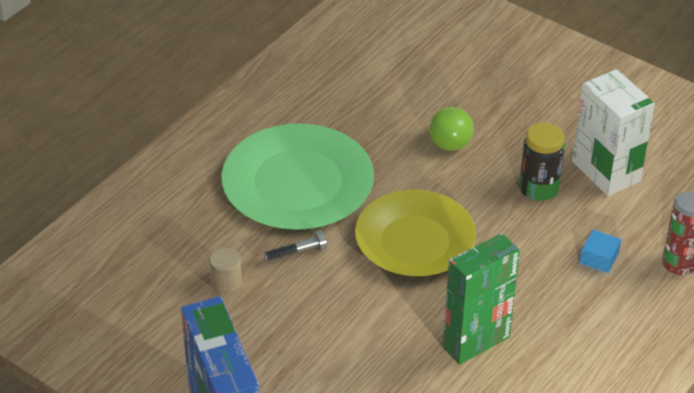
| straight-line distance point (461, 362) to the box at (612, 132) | 0.45m |
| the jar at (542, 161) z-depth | 2.54m |
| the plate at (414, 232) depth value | 2.55m |
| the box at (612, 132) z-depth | 2.53m |
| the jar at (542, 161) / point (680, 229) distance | 0.24m |
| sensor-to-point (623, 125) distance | 2.51m |
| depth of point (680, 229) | 2.42m |
